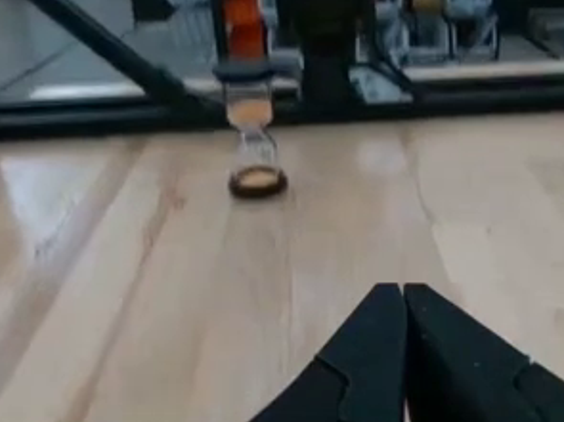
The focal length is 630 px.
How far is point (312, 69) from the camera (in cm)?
59.4
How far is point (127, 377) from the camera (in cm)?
31.2
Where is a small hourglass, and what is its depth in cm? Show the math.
Pixel: (257, 176)
Opposite edges: (242, 62), (258, 196)
Size in the image = √((258 - 242)² + (196 - 62)²) = 135 px
Real size ≈ 10.1 cm
Depth = focal length × real size / size in the image = 630 × 10.1 / 135 = 47.1 cm
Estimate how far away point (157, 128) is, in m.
0.614
